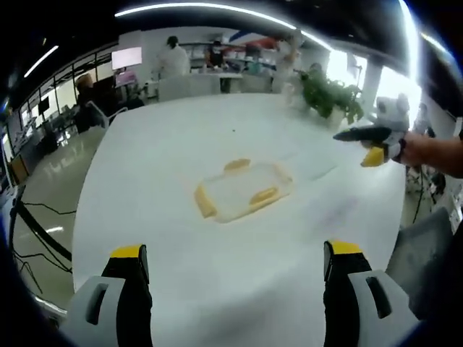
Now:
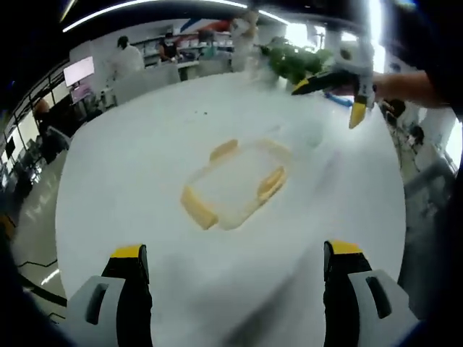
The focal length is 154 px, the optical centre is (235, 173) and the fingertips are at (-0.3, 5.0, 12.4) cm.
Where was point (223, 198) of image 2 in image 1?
[225, 200]
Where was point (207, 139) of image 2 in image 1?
[228, 153]
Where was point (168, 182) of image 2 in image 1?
[188, 178]
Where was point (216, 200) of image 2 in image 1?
[219, 199]
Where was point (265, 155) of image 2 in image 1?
[269, 176]
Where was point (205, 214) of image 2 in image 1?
[207, 207]
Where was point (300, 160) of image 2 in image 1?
[299, 186]
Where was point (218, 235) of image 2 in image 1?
[212, 224]
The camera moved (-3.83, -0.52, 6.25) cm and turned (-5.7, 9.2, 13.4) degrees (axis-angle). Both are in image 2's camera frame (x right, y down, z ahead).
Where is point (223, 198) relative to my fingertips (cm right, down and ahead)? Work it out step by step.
Same point in image 1: (225, 200)
Lens distortion: small
Corrected for the turn = (225, 200) rotated by (5.7, -9.2, -13.4) degrees = (205, 189)
Disparity in x = 205 - 223 = -18 px
Pixels from centre = 205 - 235 = -30 px
Depth = (focal length × move right - pixels from centre × move ahead) / disparity = (154 × (-3.83) - (-30) × 6.25) / (-18) = (-589.82 - (-187.5)) / (-18) = -402.32 / (-18) = 22.4 cm
Right of the camera = (x - centre x) × depth / focal length = (223 - 235) × 22.4 / 154 = -1.7 cm
Down from the camera = (y - centre y) × depth / focal length = (198 - 173) × 22.4 / 154 = 3.6 cm
Offset = (right, down, depth) - fingertips = (-1.7, 3.6, 22.4) - (-0.3, 5.0, 12.4) = (-1.4, -1.4, 10.0) cm
If I closed now, would that point be between the fingertips? no
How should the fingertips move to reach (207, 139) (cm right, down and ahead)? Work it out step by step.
Same point in image 1: (228, 153)
Lens distortion: small
Corrected for the turn = (228, 153) rotated by (5.7, -9.2, -13.4) degrees = (196, 142)
Disparity in x = 196 - 207 = -11 px
Pixels from centre = 196 - 235 = -39 px
Depth = (focal length × move right - pixels from centre × move ahead) / disparity = (154 × (-3.83) - (-39) × 6.25) / (-11) = (-589.82 - (-243.75)) / (-11) = -346.07 / (-11) = 31.5 cm
Right of the camera ≈ -5.9 cm
Down from the camera ≈ -7.1 cm
Offset = (right, down, depth) - fingertips = (-5.9, -7.1, 31.5) - (-0.3, 5.0, 12.4) = (-5.6, -12.1, 19.1) cm
If I closed now, would that point be between the fingertips? no
